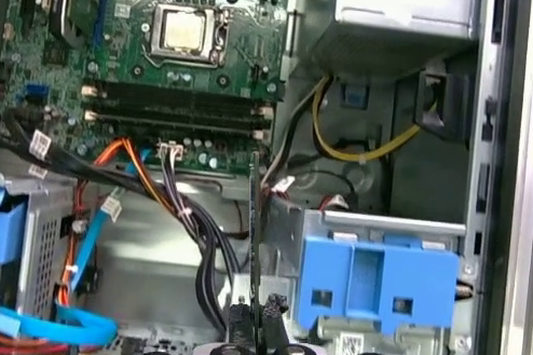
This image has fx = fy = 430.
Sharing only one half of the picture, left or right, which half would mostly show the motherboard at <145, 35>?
Left

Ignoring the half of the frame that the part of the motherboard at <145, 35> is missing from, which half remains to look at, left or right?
Left

